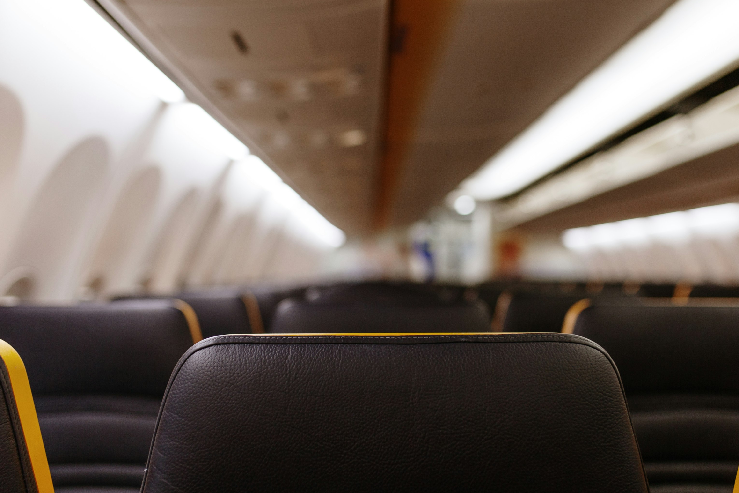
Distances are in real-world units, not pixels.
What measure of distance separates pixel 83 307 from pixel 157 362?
0.33 m

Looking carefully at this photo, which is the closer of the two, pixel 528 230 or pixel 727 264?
pixel 727 264

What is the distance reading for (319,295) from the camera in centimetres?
582

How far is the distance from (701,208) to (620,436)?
1253 centimetres

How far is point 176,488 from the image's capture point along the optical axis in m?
0.85

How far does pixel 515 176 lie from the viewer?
13262 millimetres

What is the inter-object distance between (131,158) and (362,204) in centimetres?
887

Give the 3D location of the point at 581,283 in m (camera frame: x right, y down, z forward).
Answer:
(4.51, 0.78, 11.21)

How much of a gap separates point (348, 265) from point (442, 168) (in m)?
17.1

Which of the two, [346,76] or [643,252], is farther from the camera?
[643,252]

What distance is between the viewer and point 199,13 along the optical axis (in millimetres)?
3328

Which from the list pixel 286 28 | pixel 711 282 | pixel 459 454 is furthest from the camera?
pixel 711 282

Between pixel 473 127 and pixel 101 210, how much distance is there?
4.60m

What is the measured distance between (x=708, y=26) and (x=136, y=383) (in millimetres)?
5377

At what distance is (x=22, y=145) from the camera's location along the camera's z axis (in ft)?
12.2

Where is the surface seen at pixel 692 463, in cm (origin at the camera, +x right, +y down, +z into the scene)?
(113, 76, 181)

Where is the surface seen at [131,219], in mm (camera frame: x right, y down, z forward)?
(-2591, -295, 6005)

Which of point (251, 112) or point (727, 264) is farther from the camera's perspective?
point (727, 264)

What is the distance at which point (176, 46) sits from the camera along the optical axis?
12.7 ft

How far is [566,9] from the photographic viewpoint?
3.89 m

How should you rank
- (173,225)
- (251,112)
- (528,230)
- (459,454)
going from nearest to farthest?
(459,454) → (251,112) → (173,225) → (528,230)

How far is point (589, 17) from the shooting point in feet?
13.2

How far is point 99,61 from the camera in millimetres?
4008
